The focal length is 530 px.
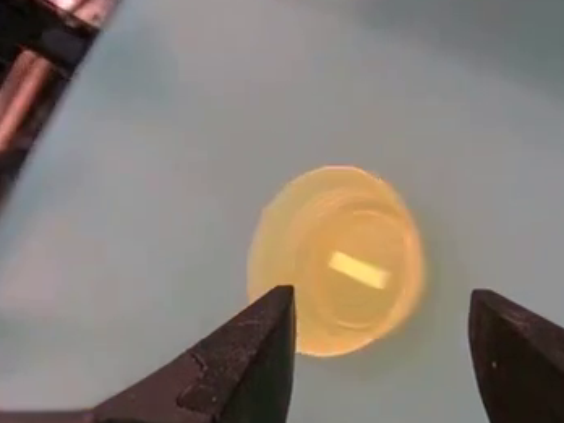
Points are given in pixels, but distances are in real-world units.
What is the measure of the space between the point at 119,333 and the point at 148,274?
0.060 m

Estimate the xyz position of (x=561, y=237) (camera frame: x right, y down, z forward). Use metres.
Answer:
(0.165, 0.015, 0.293)

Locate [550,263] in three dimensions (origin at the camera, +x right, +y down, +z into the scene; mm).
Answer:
(158, 30, 292)

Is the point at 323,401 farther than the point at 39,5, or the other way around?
the point at 39,5

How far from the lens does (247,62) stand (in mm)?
504

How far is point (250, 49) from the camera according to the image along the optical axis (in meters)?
0.506

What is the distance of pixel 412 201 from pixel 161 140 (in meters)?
0.291

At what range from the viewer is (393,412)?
32.3cm

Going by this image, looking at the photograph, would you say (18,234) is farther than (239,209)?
Yes

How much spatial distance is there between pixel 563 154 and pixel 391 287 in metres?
0.136

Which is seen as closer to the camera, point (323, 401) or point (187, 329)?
point (323, 401)

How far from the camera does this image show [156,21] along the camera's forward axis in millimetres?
616

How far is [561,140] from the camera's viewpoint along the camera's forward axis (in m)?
0.309

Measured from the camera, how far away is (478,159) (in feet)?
1.105

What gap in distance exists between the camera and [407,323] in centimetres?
33.4

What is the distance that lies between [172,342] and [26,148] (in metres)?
0.374

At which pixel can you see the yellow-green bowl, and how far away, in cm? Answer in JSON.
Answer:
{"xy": [336, 261], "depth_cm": 36.9}

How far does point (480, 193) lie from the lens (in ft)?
1.081
